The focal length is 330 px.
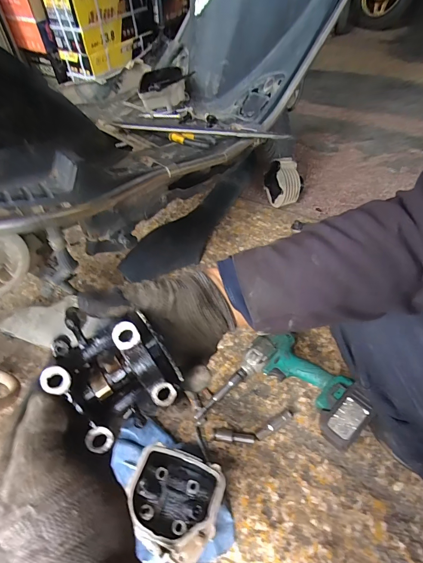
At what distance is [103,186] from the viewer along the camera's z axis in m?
0.48

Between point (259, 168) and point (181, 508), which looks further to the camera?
point (259, 168)

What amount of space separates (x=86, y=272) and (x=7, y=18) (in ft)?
4.26

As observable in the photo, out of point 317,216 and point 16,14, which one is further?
point 16,14

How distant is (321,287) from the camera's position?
0.941ft

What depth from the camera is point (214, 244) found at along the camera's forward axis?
942 millimetres

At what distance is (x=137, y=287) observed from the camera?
0.26 m

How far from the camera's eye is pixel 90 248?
0.59 meters

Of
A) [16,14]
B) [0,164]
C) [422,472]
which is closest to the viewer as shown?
[0,164]

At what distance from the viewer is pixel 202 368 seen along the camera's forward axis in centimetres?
26.7

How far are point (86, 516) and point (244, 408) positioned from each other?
19.61 inches

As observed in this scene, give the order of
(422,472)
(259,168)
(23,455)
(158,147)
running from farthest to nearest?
(259,168)
(158,147)
(422,472)
(23,455)

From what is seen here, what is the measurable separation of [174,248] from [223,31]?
0.50m

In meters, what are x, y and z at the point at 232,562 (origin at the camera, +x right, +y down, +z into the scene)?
(0.031, 0.421, 0.479)

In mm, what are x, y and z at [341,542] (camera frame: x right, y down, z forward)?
(200, 401, 495)

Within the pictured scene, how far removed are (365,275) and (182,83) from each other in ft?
2.28

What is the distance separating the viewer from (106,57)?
4.746ft

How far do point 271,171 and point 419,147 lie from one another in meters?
0.73

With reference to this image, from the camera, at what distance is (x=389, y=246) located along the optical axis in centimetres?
27.7

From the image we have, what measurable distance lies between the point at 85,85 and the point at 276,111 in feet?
3.64

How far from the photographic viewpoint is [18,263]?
1.713 ft

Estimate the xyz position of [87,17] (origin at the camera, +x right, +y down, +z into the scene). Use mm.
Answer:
(-498, -1059, 1321)

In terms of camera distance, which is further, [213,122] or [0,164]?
[213,122]
